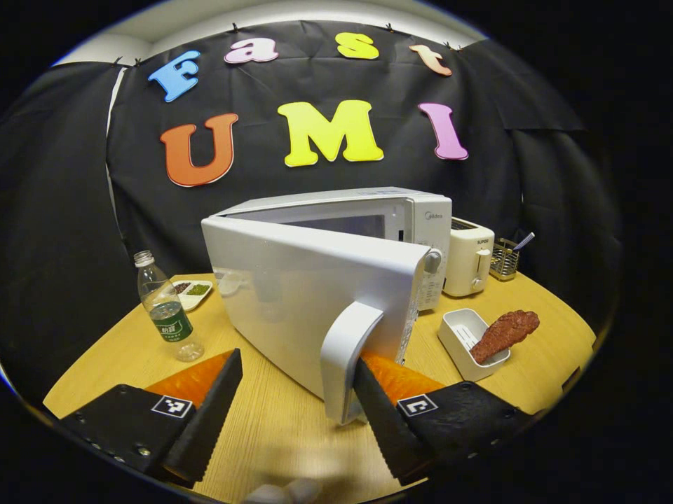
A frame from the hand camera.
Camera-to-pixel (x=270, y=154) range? 64.2 cm
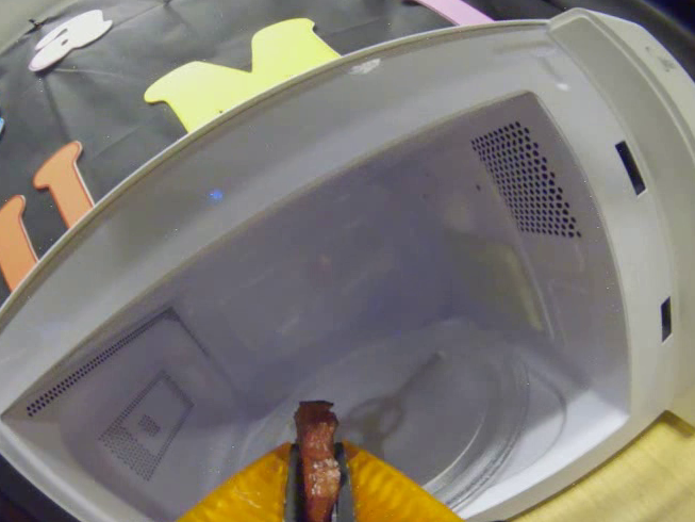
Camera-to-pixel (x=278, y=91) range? 6.8 cm
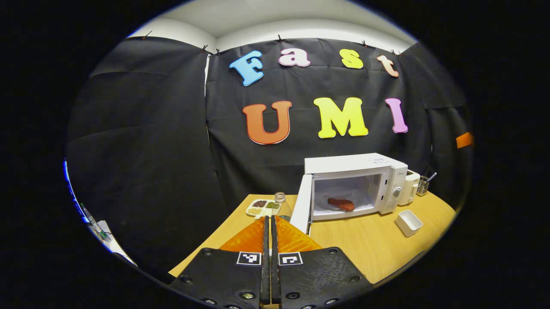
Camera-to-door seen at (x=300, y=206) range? 23.2 cm
